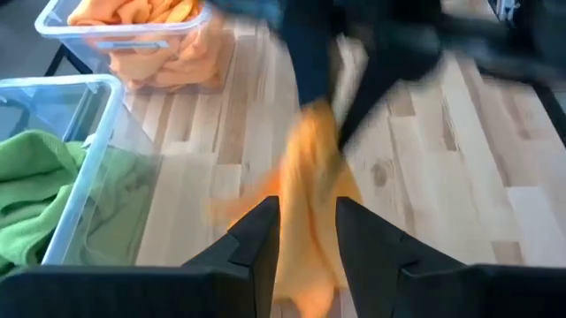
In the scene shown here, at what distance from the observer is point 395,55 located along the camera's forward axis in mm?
112

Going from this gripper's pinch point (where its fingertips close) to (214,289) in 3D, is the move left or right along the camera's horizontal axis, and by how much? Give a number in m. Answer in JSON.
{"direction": "left", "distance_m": 0.019}

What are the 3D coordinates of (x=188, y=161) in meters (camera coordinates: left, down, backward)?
(0.148, 0.000, -0.442)

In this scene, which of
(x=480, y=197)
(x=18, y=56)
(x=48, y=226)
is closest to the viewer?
(x=48, y=226)

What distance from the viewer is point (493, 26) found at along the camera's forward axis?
4.47 inches

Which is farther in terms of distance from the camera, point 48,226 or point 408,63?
point 48,226

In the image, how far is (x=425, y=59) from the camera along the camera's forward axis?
110 mm

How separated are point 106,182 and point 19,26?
112.47 inches

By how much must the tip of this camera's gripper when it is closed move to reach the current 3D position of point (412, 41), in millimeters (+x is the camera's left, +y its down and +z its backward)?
(-40, -66, -1)

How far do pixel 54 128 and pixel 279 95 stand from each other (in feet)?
1.09

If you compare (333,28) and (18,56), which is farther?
(18,56)

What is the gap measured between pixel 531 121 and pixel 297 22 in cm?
45.7

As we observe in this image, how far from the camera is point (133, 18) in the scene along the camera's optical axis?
40.5cm

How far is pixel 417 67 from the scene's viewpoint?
113 mm

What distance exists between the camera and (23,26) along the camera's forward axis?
2.20 metres

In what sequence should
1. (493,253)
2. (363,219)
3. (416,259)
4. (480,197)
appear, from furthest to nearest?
(480,197)
(493,253)
(363,219)
(416,259)

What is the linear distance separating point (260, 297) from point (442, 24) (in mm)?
122

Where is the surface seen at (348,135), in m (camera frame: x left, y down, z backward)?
(-0.030, -0.012, -0.134)

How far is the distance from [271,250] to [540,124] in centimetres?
50.1

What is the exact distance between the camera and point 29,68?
195.8cm

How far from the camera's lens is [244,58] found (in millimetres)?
539

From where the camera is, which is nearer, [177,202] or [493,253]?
[493,253]

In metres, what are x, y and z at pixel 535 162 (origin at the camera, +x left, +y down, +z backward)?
(-0.338, 0.001, -0.381)

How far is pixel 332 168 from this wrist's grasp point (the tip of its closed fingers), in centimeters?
3.3

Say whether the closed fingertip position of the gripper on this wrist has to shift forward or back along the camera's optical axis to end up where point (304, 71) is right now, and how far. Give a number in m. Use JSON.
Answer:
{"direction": "forward", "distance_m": 0.021}

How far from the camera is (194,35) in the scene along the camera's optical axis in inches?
15.78

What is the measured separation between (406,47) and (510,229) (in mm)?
352
